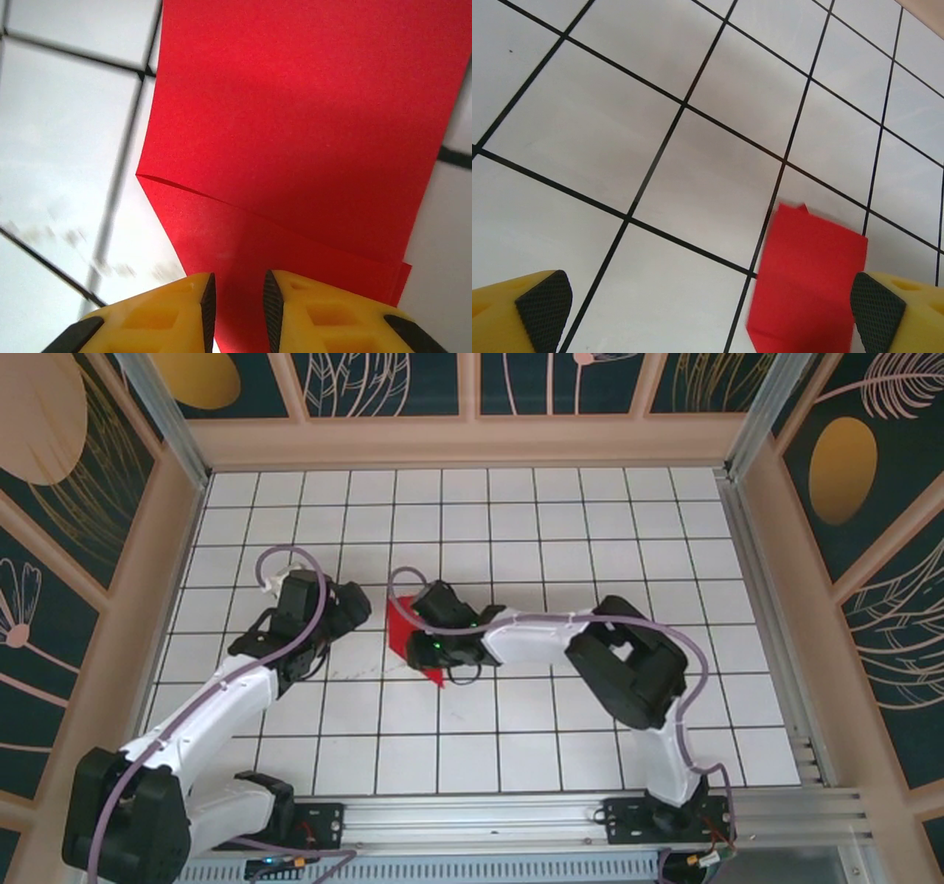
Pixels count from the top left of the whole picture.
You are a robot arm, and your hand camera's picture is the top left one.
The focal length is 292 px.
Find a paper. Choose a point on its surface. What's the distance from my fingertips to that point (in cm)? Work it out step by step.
Where the fingertips would meet: at (242, 286), depth ≈ 9.3 cm
Paper: at (295, 110), depth ≈ 8.7 cm
Ahead = object depth − fingertip depth = 8.7 − 9.3 = -0.6 cm
Right of the fingertips ≈ 1.6 cm
Down from the fingertips ≈ -5.5 cm
Total distance = √(ahead² + right² + down²) = √((-0.6)² + 1.6² + (-5.5)²) = 5.8 cm
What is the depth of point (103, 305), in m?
0.126
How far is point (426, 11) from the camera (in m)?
0.073
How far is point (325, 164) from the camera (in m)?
0.084
